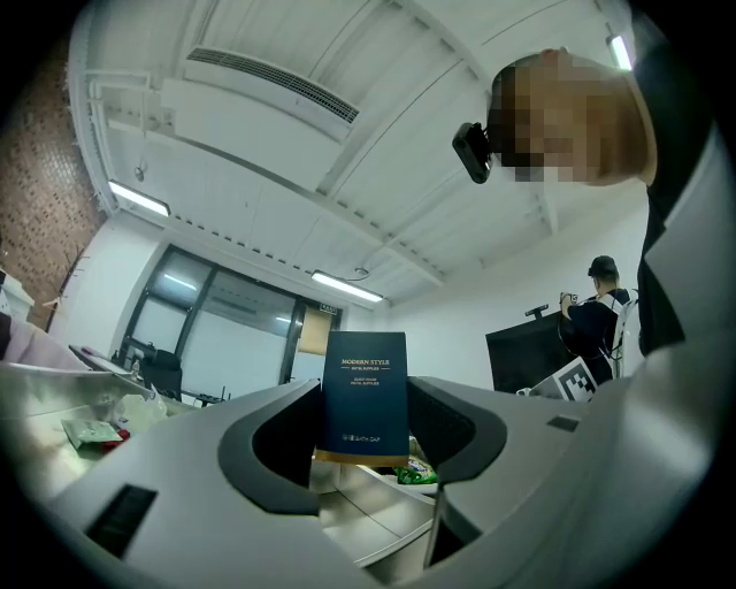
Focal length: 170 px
The camera sees the spot at [474, 255] at a depth of 263 cm.
The camera sees the spot at [403, 197] at a depth of 182 cm.
The camera sees the spot at [312, 235] at a depth of 231 cm.
